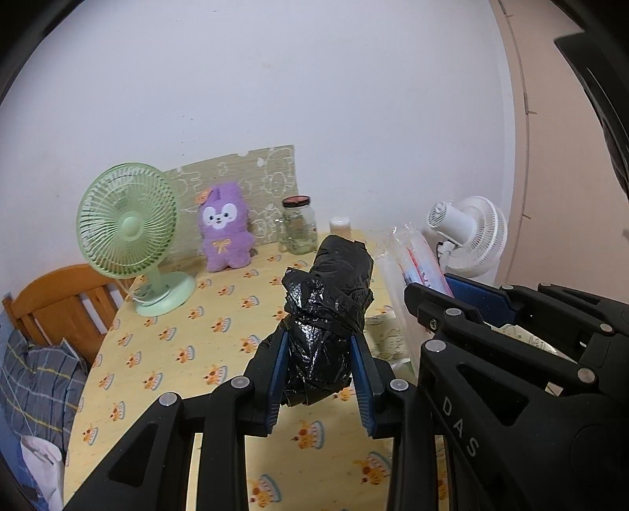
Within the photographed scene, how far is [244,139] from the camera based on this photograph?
1.794ft

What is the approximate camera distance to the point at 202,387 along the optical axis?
0.952 feet

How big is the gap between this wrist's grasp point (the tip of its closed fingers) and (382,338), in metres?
0.156

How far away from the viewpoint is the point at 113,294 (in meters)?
0.597

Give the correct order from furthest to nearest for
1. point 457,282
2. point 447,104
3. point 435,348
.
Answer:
1. point 447,104
2. point 457,282
3. point 435,348

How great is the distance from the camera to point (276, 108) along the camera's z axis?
0.526 m

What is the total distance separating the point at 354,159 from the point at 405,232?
1.957 ft

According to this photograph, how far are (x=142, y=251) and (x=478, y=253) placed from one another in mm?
856

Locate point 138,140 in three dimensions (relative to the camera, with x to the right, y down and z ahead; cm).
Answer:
(-47.8, -35.9, 44.2)

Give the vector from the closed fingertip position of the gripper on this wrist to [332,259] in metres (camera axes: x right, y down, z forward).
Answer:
(0.009, -0.043, 0.004)

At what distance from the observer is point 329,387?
0.102 meters

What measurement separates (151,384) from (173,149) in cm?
55.8

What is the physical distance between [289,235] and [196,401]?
22.00 inches

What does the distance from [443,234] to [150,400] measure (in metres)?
0.826

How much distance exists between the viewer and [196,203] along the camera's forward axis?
55.8cm

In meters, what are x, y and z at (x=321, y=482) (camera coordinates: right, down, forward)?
(0.004, 0.209, 0.178)

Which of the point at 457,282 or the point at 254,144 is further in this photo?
the point at 254,144

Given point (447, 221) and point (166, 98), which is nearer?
point (166, 98)

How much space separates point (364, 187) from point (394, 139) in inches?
7.63

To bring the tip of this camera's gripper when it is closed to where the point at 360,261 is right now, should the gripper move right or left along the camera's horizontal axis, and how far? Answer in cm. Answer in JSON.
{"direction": "right", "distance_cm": 2.6}

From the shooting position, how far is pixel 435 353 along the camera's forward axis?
67mm

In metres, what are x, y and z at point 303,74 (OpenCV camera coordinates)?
(-0.038, -0.543, 0.491)

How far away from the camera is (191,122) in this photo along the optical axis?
0.475 metres

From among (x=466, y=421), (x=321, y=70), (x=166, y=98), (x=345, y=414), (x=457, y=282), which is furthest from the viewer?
(x=321, y=70)

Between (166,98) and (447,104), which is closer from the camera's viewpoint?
(166,98)

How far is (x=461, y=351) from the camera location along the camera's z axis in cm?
6.5

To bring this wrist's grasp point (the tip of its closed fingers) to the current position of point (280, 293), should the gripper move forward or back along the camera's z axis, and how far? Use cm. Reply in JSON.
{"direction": "forward", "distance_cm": 34.8}
